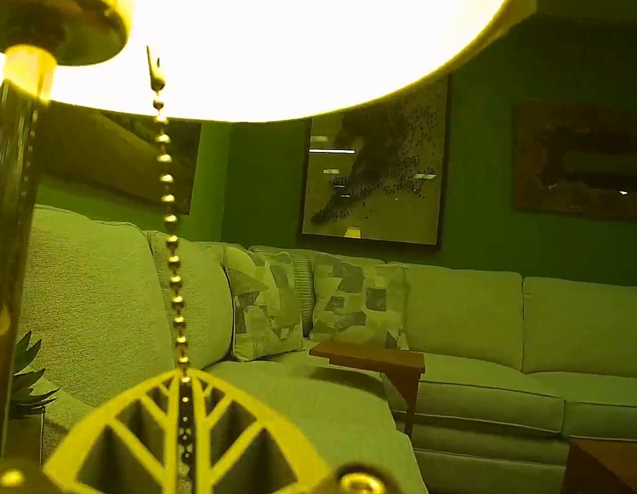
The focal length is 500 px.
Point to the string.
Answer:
(166,197)

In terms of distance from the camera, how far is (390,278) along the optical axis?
244.3 centimetres

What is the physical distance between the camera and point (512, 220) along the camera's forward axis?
2863 millimetres

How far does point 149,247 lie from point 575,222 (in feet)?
7.971

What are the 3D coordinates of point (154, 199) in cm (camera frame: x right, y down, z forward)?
(-62.8, -19.0, 187.0)

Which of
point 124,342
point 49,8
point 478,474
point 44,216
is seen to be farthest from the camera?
point 478,474

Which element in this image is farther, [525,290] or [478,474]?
[525,290]

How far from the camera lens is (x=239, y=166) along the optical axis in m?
3.020

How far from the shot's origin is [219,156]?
286.0cm

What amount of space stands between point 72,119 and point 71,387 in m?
0.799

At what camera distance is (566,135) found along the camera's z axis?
2.861m

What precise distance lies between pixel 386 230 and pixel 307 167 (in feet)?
1.896

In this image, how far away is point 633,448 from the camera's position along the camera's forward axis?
1.433 meters

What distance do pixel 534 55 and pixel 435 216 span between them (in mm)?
1081

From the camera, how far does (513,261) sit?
2852 millimetres

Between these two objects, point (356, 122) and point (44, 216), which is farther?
point (356, 122)

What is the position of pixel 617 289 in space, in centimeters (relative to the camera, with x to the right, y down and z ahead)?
(149.5, 20.6, 258.8)

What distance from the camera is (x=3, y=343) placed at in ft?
0.310
